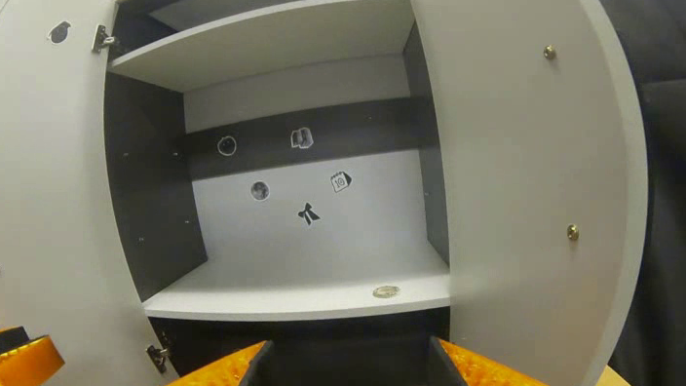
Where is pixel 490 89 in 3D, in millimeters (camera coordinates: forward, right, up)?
(185, 99, 82)

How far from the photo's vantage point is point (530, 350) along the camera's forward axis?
146 mm

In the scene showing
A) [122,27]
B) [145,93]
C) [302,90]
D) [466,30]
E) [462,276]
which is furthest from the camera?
[302,90]

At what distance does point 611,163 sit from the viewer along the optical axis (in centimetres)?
8.4

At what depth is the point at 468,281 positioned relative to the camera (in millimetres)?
277

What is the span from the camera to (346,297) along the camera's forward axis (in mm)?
376

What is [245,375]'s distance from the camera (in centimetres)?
10.1

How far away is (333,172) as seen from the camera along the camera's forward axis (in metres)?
0.63

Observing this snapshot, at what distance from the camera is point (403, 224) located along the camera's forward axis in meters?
0.64

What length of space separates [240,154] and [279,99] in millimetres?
154

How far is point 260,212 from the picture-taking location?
644 mm

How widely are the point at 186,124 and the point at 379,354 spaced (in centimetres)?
67.4

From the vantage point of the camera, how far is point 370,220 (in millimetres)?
639

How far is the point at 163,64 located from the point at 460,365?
22.44 inches

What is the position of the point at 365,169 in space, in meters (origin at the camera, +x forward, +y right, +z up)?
(0.630, 0.046, 0.055)

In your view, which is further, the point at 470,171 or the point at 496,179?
the point at 470,171

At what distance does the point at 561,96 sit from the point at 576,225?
0.07 m

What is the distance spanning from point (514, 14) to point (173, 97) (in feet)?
2.12

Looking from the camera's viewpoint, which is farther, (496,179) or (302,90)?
(302,90)

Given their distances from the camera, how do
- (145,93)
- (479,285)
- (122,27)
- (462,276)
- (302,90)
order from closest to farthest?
(479,285)
(462,276)
(122,27)
(145,93)
(302,90)

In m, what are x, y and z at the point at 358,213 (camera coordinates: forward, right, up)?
(0.638, 0.031, -0.049)

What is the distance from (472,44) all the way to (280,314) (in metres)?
0.38

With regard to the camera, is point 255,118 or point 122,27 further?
point 255,118
